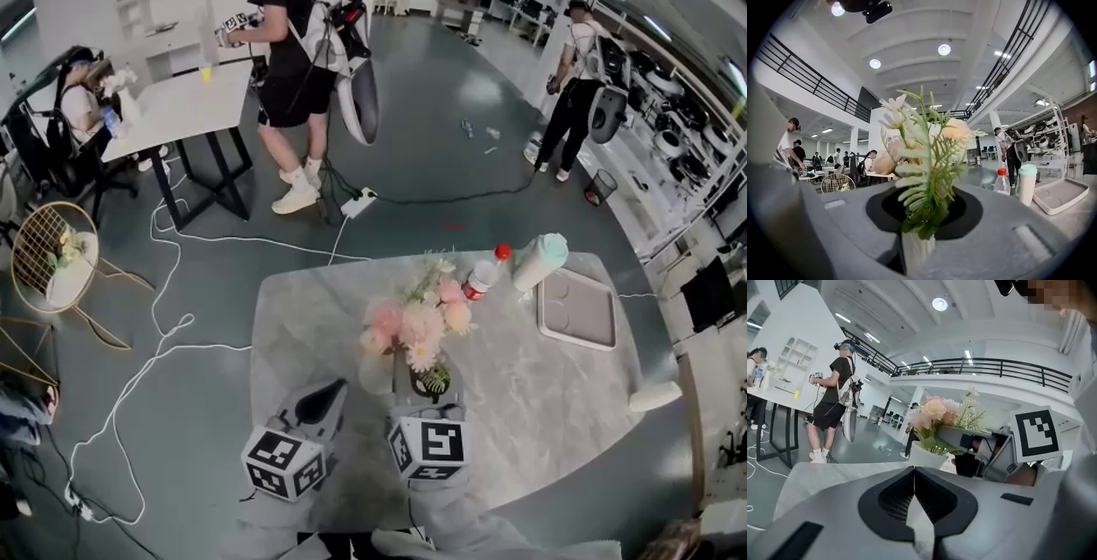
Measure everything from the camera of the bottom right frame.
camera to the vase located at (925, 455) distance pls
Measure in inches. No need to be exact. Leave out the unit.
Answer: 6
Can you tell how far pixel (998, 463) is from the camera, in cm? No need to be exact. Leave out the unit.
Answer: 13
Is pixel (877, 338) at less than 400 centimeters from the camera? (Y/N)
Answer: N
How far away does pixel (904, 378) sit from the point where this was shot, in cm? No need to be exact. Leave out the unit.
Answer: 445
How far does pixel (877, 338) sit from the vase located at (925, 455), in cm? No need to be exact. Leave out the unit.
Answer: 875
